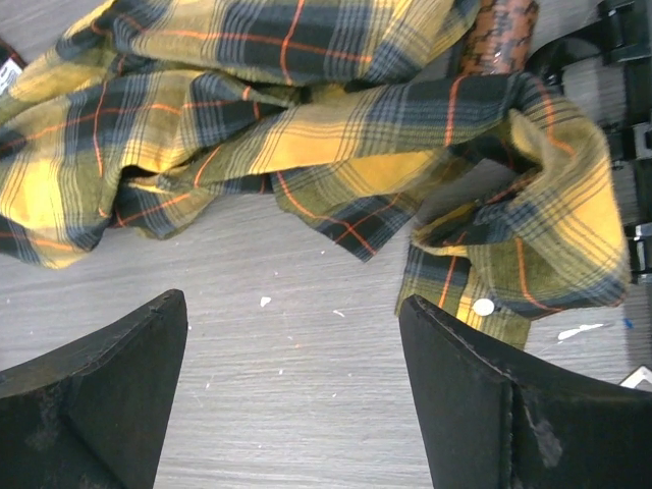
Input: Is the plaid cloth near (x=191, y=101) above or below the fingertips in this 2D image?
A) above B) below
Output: A) above
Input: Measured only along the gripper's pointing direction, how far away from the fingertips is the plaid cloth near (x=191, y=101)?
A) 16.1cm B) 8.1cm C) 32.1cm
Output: A) 16.1cm
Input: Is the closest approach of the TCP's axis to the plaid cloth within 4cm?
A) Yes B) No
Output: B) No
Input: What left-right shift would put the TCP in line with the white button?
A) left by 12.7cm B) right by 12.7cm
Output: B) right by 12.7cm
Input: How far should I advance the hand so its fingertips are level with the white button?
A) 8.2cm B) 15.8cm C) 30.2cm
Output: A) 8.2cm
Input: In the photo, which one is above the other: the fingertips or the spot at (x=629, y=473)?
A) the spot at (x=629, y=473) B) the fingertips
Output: B) the fingertips
